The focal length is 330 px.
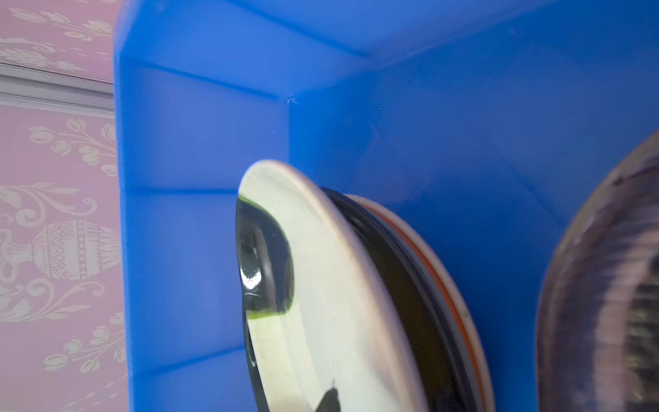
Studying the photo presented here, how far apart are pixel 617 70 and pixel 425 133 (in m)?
0.07

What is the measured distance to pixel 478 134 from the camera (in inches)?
4.62

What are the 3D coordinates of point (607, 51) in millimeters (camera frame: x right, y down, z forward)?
(79, -41, 84)

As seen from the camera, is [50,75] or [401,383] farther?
[50,75]

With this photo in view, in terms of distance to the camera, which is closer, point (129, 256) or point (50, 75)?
point (129, 256)

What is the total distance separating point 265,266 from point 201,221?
0.216ft

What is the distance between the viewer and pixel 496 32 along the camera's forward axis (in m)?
0.11

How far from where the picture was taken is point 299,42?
147mm

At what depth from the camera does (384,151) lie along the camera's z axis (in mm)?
160

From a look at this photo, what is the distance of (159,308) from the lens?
0.666 feet

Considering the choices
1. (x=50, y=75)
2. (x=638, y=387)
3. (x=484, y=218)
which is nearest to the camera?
(x=638, y=387)

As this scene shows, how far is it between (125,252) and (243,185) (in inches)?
3.39

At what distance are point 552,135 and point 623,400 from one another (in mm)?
71

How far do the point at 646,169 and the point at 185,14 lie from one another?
151 millimetres

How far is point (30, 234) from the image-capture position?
1.696 feet

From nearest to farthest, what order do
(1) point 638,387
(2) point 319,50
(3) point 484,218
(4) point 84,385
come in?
(1) point 638,387
(3) point 484,218
(2) point 319,50
(4) point 84,385

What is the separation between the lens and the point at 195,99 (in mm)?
210

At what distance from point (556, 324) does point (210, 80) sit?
210mm

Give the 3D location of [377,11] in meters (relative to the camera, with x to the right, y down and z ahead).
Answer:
(0.018, -0.063, 0.117)

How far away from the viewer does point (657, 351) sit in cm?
6.3

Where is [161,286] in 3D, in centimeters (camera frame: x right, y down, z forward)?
(-9.3, 4.3, 20.3)

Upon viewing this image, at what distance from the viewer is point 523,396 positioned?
0.10 meters
